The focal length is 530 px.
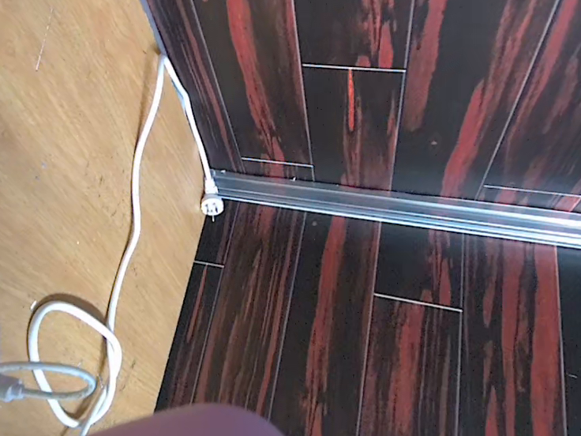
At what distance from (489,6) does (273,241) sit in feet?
1.49

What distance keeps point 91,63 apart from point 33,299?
0.666 feet

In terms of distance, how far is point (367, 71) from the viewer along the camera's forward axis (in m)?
0.63

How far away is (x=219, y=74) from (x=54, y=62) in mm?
294

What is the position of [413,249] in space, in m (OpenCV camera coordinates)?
(0.168, 0.041, 0.871)

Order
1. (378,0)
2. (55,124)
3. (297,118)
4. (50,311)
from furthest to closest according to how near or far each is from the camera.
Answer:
1. (297,118)
2. (378,0)
3. (50,311)
4. (55,124)

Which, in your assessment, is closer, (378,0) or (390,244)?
(378,0)

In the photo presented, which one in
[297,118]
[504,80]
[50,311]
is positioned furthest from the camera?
[297,118]

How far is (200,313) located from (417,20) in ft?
1.61

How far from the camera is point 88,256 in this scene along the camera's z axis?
492 millimetres

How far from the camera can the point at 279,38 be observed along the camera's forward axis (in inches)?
23.44

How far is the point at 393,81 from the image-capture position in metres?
0.64

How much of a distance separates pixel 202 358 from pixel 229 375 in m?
0.04

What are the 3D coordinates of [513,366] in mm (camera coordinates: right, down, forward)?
(271, 175, 804)

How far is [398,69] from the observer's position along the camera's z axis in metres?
0.62

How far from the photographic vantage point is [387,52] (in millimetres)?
600

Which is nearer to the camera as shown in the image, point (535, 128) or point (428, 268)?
point (535, 128)

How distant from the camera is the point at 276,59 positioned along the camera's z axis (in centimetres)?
62.9

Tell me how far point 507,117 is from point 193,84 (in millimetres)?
365

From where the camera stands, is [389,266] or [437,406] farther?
[389,266]

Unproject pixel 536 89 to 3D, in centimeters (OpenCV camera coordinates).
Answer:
(24.1, -12.8, 62.7)

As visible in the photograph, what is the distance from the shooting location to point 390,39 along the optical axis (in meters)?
0.58

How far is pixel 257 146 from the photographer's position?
2.676 feet
